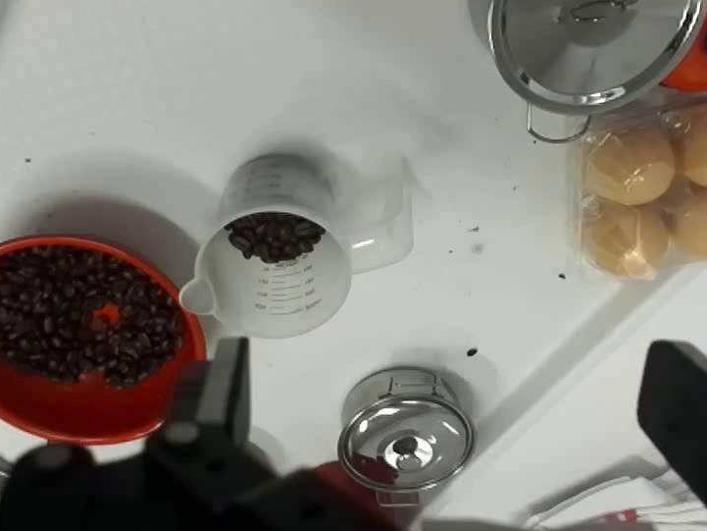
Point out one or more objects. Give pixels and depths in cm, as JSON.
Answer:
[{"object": "small lidded pot", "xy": [408, 439], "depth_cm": 52.7}]

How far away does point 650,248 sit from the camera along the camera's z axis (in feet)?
1.424

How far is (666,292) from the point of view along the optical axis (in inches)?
20.06

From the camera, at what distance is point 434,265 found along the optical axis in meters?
0.490

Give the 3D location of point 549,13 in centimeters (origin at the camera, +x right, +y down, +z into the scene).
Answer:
(9.0, -11.7, 34.4)

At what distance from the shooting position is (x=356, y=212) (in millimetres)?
464

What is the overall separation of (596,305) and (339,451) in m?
0.214

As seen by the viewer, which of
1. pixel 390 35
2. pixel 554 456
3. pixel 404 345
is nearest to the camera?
pixel 390 35

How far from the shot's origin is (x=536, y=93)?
14.36 inches

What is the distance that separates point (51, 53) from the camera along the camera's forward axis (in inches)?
15.58

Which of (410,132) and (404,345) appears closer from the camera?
(410,132)

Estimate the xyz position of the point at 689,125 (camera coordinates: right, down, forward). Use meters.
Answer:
(0.180, -0.075, 0.401)

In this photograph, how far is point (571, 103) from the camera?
363mm

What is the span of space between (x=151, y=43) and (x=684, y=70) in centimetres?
28.5

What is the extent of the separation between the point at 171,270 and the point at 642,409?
0.360 m

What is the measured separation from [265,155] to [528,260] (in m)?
0.193

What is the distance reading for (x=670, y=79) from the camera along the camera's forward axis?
1.283 ft

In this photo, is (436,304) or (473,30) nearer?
(473,30)
